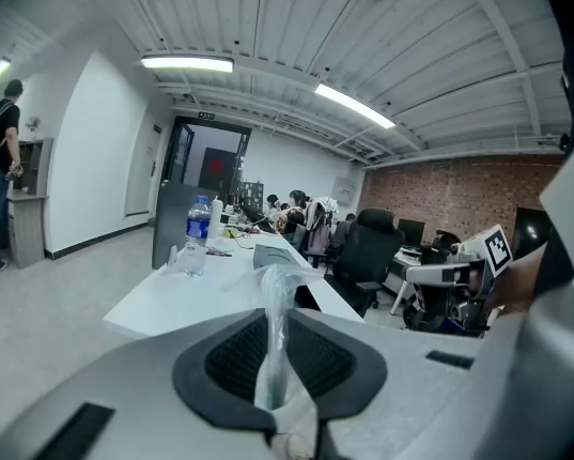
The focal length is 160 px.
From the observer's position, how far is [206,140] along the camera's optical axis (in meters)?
3.52

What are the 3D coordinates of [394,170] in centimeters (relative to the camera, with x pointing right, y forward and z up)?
(245.8, 320.8, 134.7)

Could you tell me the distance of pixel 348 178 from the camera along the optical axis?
4.09 meters

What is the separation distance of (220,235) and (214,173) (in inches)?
135.44

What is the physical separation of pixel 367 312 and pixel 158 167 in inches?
183.47

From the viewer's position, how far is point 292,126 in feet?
10.68

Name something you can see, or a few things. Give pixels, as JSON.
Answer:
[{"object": "small package", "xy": [274, 284]}]

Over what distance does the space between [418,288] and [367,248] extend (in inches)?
43.97

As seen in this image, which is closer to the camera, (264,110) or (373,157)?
(264,110)

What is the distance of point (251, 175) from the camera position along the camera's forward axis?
363.7cm

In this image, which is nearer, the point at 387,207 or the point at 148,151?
the point at 148,151

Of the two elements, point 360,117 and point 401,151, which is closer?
point 360,117

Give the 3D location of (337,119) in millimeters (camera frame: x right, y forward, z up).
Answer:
(973, 2674, 2098)

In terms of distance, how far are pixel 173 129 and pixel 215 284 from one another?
4.22 metres

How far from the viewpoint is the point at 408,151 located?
2.89 m

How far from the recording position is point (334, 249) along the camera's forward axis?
325.0cm

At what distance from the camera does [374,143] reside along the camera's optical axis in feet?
9.74

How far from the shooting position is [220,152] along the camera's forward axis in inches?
142.40
